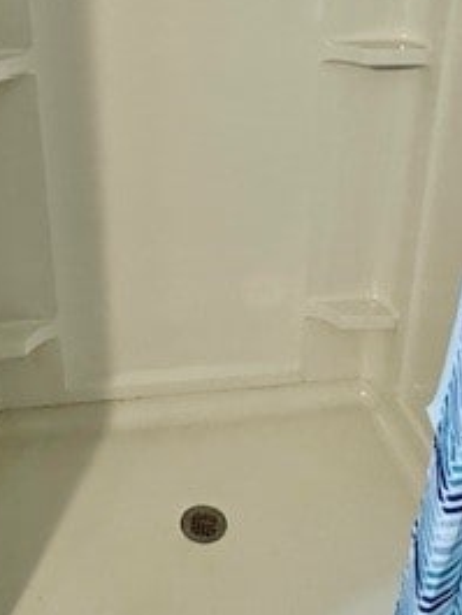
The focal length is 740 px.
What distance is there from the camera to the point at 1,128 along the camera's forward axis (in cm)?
132

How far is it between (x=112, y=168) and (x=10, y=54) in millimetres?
295

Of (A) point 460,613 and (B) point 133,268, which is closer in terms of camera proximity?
(A) point 460,613

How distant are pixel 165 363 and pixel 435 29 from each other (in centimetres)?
88

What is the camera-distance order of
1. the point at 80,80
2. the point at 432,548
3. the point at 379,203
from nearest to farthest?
the point at 432,548
the point at 80,80
the point at 379,203

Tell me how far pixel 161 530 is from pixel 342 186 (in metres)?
0.75

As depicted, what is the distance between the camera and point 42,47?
1.26 metres

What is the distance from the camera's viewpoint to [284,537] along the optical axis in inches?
57.7

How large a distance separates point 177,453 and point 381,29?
950 mm

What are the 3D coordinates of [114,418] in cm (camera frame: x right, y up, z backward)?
(-26, -23, -167)

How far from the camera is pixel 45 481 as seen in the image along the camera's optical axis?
153 centimetres

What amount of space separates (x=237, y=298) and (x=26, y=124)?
587 millimetres

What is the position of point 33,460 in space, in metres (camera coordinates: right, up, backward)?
(-0.41, -0.30, -1.58)

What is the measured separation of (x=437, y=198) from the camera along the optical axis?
141cm

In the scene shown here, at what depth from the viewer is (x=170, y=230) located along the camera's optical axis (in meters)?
1.51

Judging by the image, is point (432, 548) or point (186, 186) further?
point (186, 186)

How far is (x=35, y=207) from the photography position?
4.64ft

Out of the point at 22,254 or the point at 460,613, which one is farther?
the point at 22,254

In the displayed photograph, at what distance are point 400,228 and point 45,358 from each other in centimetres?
79

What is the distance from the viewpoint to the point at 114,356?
164 centimetres

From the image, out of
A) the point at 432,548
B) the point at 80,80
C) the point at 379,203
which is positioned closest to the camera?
the point at 432,548

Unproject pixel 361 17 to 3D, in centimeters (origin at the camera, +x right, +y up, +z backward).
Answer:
(24, 55, -135)

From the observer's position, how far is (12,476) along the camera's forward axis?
1.54 m
